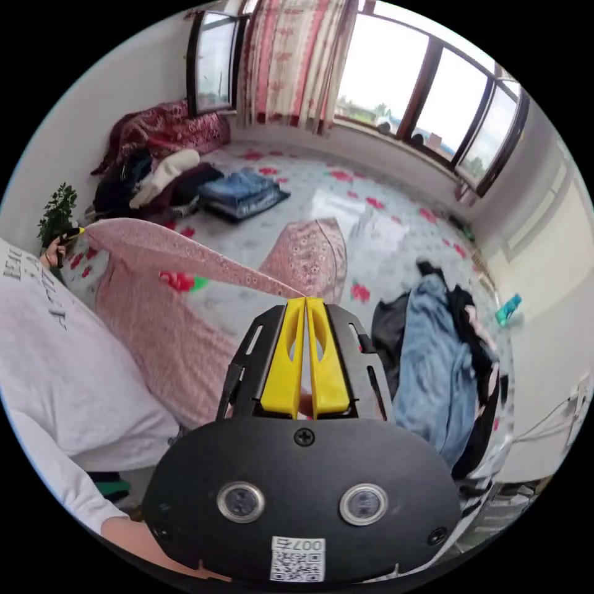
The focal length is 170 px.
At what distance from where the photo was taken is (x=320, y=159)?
1183 mm

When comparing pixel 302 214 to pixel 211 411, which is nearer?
pixel 211 411

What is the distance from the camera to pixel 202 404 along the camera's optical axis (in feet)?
1.212

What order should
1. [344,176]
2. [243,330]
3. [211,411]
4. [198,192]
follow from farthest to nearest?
[344,176] > [198,192] > [243,330] > [211,411]

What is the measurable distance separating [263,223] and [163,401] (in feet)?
2.474

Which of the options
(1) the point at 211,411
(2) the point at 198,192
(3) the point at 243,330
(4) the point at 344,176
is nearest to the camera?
(1) the point at 211,411

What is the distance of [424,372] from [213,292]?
2.277 feet

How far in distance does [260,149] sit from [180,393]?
5.988 feet

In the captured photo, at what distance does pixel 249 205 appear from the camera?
2.134 feet

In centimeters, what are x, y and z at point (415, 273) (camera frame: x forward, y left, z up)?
(69.9, -56.3, 13.5)

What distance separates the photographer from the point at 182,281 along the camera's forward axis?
1.733 ft

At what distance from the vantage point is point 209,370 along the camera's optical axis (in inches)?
16.41

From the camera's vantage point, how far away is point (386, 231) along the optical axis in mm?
819

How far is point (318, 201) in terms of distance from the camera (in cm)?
84.9

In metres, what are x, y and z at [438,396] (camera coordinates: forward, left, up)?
(0.341, -0.393, -0.258)

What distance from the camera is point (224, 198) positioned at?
1.938 feet

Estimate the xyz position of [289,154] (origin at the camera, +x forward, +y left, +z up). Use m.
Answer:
(1.181, 0.052, 1.276)

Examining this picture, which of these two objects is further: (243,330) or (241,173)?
(241,173)

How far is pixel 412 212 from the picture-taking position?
100.9cm

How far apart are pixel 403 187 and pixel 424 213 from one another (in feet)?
1.308

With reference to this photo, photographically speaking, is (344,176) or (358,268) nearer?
(358,268)

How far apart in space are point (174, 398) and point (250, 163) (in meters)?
1.465

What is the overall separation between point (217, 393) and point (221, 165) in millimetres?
1435
